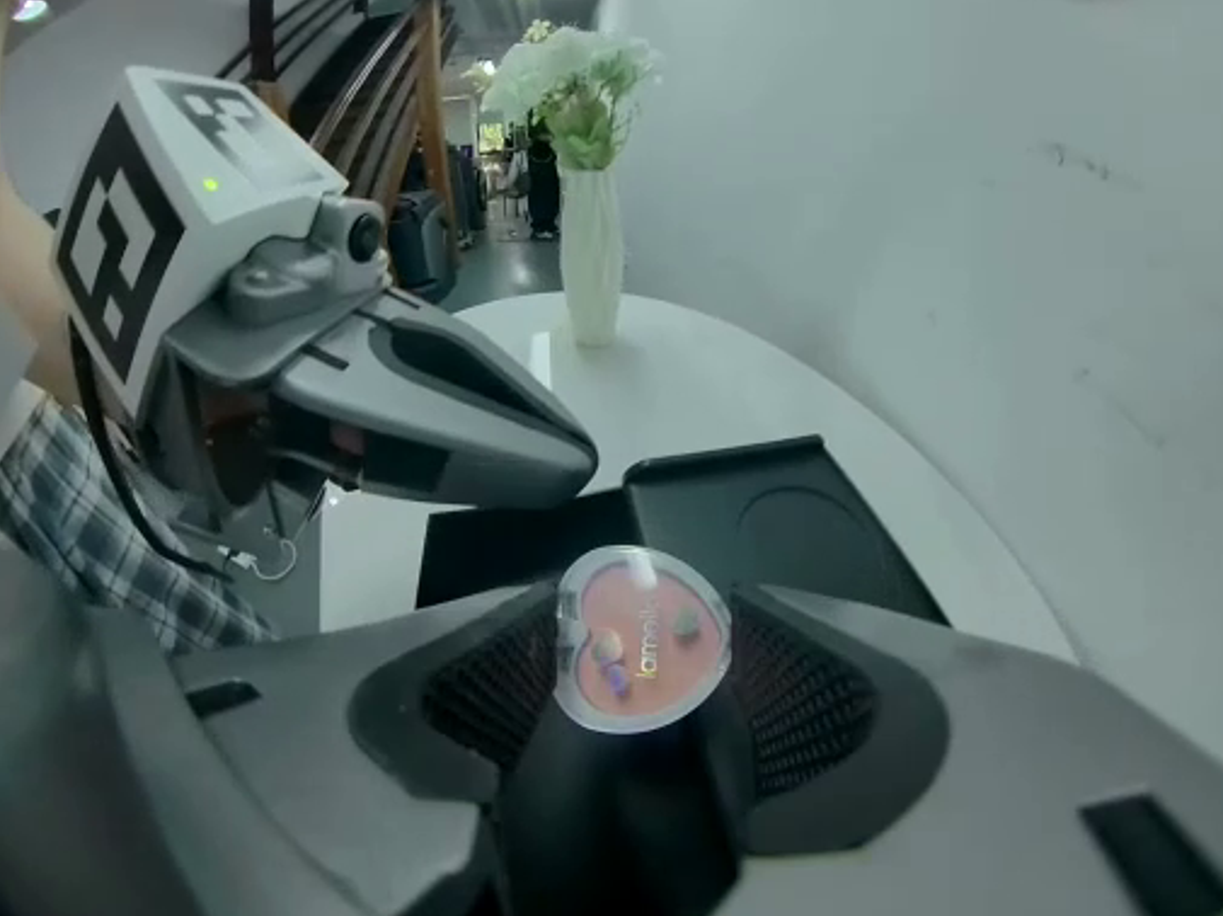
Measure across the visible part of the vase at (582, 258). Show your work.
Physical size ~ 7.3 cm
Edges: (560, 258), (623, 258)
Size in pixels = 623 - 560 = 63 px
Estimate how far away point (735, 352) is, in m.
0.493
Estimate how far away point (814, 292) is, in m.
0.520
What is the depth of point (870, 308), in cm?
41.7
